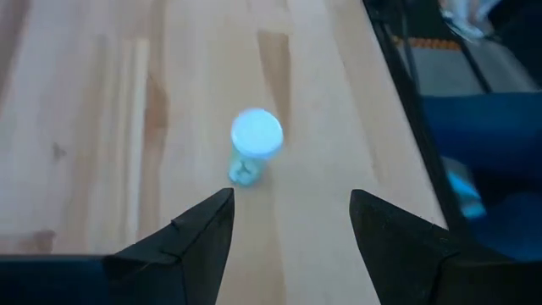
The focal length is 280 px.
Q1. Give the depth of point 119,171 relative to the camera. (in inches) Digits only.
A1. 7.3

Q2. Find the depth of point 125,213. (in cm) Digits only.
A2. 17.7

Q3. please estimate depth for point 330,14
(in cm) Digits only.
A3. 29.8

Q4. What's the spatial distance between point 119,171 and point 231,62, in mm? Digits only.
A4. 129

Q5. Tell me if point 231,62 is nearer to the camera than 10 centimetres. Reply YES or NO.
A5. NO

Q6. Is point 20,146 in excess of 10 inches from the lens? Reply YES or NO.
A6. NO

